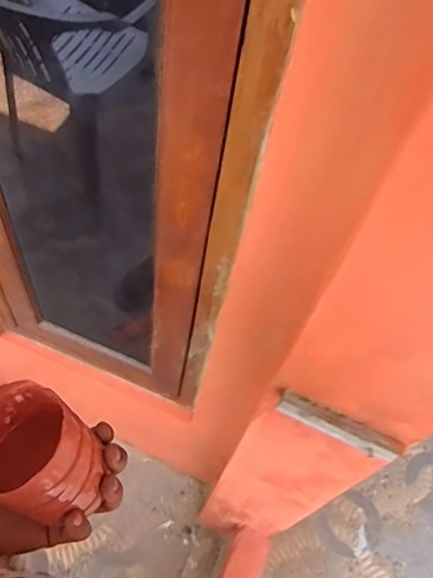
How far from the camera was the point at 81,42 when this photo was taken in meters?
1.726

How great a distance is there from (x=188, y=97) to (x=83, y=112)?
1425 millimetres

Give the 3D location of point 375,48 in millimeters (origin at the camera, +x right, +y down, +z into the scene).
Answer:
(113, -172, 409)

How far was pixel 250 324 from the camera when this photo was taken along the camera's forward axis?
2.733ft

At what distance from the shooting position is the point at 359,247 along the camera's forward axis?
1.359ft

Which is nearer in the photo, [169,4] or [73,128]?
[169,4]

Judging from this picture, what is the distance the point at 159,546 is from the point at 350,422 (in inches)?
38.52

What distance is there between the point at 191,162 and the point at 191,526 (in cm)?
111.6

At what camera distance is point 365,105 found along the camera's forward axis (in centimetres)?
45.0

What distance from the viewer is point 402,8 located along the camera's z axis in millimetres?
376

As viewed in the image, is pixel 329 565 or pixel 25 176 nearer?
pixel 329 565

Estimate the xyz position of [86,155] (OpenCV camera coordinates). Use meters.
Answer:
(-0.444, -0.454, 1.879)

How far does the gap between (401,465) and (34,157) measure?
5.105 ft

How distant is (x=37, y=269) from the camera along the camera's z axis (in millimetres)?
1887

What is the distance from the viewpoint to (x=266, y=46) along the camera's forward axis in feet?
1.534

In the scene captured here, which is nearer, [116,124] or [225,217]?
[225,217]

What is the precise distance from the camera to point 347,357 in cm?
53.9

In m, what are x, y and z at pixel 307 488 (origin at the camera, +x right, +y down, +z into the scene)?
(0.138, 0.306, 0.871)

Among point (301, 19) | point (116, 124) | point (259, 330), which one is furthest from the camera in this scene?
point (116, 124)

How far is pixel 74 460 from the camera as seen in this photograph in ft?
1.338

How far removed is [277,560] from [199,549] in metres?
0.198

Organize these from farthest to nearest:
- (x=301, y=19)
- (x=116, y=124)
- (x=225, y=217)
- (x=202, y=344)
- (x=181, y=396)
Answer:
(x=116, y=124) → (x=181, y=396) → (x=202, y=344) → (x=225, y=217) → (x=301, y=19)

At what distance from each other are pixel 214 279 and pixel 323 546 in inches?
38.57
